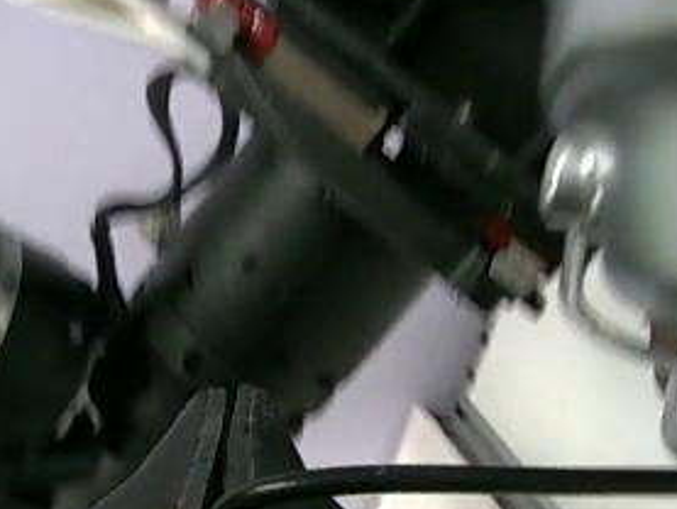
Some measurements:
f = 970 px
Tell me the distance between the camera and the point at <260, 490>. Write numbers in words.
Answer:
ninety-nine millimetres
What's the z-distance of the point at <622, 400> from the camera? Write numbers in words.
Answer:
five hundred twenty-three millimetres
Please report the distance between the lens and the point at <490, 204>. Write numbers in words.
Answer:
one hundred ninety-five millimetres
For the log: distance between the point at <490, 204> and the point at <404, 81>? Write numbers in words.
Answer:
thirty millimetres
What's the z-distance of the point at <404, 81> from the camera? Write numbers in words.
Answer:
one hundred ninety-seven millimetres
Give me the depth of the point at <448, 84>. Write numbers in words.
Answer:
two hundred eight millimetres
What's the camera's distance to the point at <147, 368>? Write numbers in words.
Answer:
two hundred seventeen millimetres
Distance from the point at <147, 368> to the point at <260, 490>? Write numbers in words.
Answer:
one hundred twenty-four millimetres
